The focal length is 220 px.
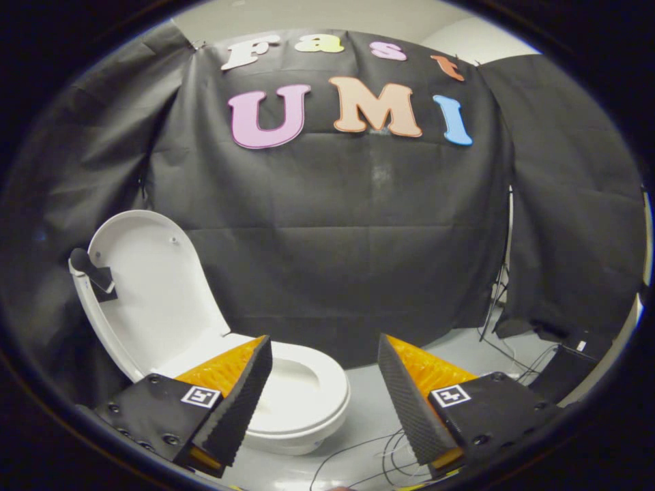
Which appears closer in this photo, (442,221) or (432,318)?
(442,221)

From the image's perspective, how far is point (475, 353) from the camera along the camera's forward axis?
79.7cm

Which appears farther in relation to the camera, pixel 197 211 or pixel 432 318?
pixel 432 318

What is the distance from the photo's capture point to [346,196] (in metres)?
0.715

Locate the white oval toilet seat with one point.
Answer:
(305,392)

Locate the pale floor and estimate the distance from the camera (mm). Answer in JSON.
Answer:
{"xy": [469, 350], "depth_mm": 830}

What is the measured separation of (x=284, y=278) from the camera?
0.755m

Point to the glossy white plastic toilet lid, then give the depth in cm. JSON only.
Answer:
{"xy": [152, 290], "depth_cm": 40.8}

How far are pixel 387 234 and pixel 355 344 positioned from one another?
511 mm

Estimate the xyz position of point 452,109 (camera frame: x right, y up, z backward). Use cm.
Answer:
(53.1, 68.7, -67.8)

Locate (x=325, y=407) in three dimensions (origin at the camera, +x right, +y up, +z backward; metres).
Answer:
(-0.006, -0.302, -0.273)

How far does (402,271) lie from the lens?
77.1 cm

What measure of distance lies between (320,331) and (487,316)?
1.028 meters

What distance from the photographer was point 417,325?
2.773 feet

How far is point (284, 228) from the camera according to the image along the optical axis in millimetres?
723

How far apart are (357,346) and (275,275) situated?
1.520 feet

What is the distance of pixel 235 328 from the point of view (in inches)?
30.36

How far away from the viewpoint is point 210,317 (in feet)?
1.746

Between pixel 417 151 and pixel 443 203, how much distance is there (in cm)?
24.1
